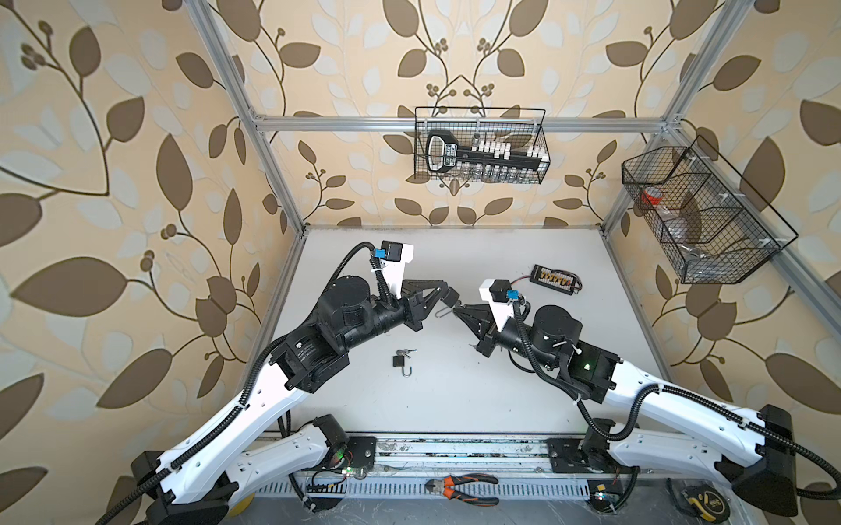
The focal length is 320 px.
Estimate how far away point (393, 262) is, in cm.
51.3
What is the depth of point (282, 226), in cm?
116.6
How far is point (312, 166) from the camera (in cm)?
107.2
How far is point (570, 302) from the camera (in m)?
1.03
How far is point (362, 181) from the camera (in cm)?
111.1
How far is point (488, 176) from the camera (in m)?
0.91
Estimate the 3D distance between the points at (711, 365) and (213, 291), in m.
1.25
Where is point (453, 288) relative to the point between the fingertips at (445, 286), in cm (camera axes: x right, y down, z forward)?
1.5, 0.5, 1.0
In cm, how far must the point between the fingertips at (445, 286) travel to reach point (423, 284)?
5.3
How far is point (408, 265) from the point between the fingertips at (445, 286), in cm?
9.7
